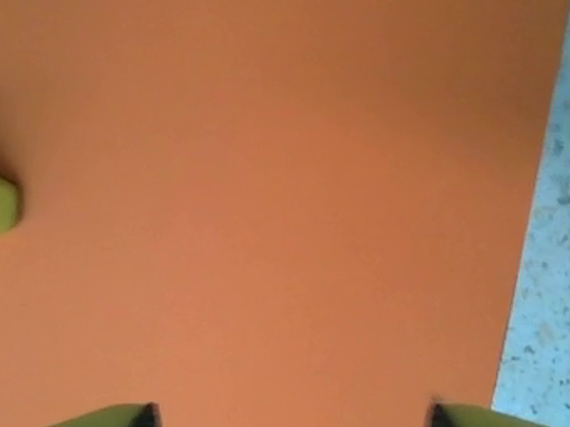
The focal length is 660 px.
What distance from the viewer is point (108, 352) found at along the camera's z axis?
21.1 centimetres

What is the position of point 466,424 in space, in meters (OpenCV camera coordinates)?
(0.022, 0.026, 0.081)

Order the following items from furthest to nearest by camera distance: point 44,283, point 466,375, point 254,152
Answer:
point 44,283 > point 254,152 > point 466,375

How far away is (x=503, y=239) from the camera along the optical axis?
6.06 inches

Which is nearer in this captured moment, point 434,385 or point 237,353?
point 434,385

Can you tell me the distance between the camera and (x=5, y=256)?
21.1cm

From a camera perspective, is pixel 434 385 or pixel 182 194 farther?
pixel 182 194

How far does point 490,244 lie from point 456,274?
12 mm

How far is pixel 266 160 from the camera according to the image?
18.5cm

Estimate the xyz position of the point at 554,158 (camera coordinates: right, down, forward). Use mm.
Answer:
(59, -12, 145)

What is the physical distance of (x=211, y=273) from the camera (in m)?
0.20

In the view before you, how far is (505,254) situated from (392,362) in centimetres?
4.3

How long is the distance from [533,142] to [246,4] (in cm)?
8.6

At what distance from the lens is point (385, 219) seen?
17.1 cm

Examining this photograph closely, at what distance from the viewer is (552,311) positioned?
0.15m

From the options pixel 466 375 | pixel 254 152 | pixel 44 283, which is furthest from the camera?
pixel 44 283

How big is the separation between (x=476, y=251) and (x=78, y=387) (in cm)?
13.6

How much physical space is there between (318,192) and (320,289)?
0.03 meters

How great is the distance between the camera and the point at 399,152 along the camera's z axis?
0.545ft

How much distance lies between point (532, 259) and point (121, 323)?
0.12 m

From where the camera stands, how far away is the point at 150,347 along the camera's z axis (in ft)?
0.68

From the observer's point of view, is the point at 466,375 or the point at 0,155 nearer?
the point at 466,375

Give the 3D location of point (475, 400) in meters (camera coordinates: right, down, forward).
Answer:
(0.047, 0.046, 0.163)
